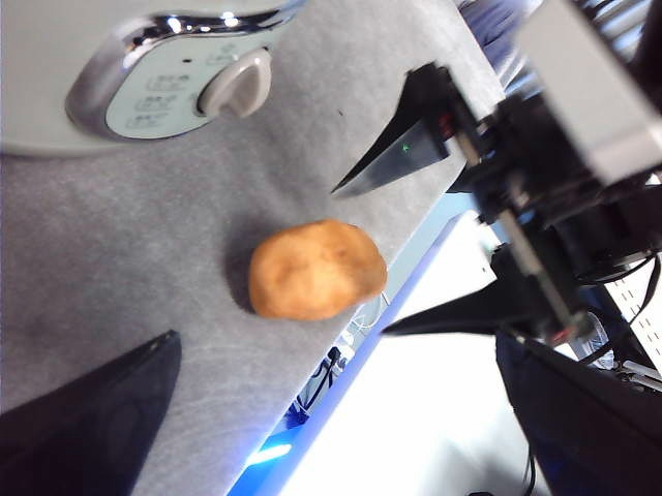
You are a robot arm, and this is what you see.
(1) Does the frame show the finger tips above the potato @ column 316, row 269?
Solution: no
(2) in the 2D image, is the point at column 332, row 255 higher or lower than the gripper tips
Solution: higher
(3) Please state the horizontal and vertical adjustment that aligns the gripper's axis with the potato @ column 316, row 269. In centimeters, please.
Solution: left: 1 cm and down: 3 cm
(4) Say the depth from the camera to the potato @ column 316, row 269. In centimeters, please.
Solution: about 26 cm
